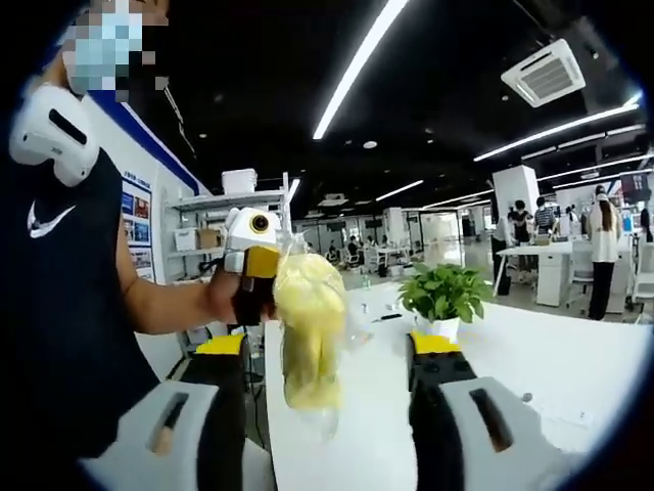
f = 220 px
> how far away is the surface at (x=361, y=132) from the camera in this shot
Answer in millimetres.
Around 2947 mm.
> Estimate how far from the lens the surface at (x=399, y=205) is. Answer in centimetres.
The camera is 589.2 cm from the surface at (x=399, y=205).
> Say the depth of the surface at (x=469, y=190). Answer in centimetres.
494.5 cm or so.
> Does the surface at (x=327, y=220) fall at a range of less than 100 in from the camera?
No
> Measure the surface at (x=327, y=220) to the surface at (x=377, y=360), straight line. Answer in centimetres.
Straight line: 536.9 cm.
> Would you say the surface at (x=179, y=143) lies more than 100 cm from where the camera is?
Yes
